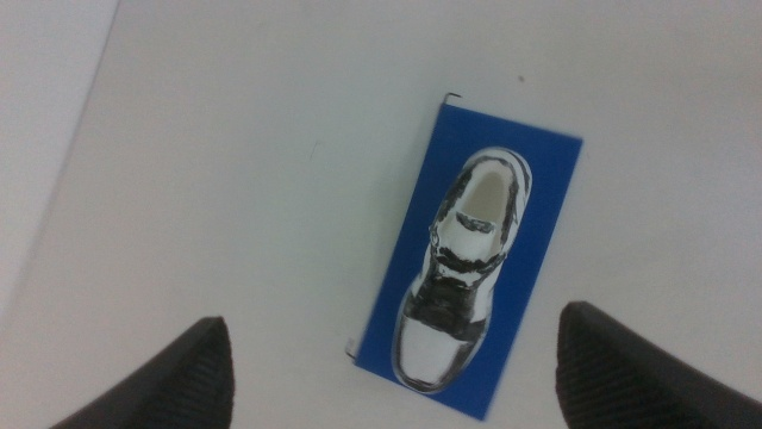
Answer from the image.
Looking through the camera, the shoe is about 31.5 centimetres away.
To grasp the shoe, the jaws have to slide right.
